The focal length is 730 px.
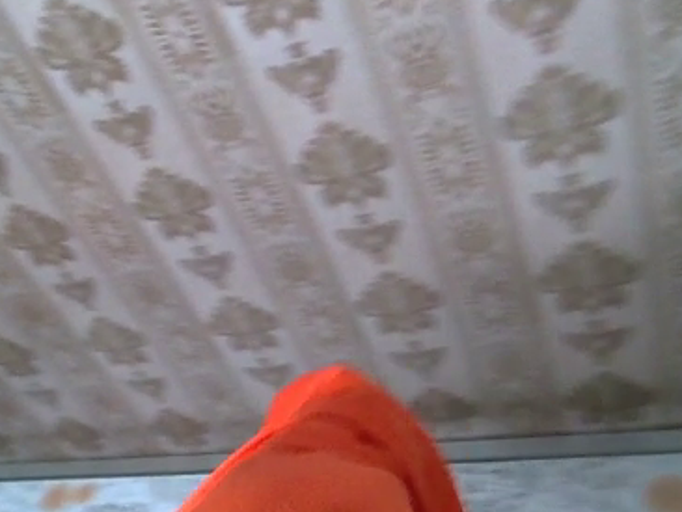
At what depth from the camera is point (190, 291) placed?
62.0cm

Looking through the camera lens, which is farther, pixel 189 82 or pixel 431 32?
pixel 189 82

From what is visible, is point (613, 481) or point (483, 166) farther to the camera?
point (613, 481)

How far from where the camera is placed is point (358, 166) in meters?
0.511

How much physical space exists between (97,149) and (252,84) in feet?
0.455

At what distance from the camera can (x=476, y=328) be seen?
0.593 metres

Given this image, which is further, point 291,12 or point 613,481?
point 613,481

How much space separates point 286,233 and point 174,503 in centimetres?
33.3

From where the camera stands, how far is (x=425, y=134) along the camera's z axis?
48.9cm

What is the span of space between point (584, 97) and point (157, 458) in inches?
22.41

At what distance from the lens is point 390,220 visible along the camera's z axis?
537mm

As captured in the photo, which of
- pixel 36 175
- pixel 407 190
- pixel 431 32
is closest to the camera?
pixel 431 32

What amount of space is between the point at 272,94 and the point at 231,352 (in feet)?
0.888

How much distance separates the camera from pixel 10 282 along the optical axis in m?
0.651

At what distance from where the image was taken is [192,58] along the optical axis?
47.7 centimetres

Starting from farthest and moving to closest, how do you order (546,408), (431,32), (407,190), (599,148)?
(546,408) > (407,190) > (599,148) > (431,32)

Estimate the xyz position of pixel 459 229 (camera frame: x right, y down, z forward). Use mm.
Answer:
(83, -18, 533)

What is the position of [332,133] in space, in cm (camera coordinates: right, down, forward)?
(-0.7, -8.2, 49.8)

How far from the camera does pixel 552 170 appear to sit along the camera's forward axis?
0.492m

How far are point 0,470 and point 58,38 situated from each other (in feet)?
1.981

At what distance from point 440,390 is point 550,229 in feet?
0.635

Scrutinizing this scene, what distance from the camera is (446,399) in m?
0.653

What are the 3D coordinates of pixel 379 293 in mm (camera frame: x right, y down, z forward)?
(29, 30, 586)
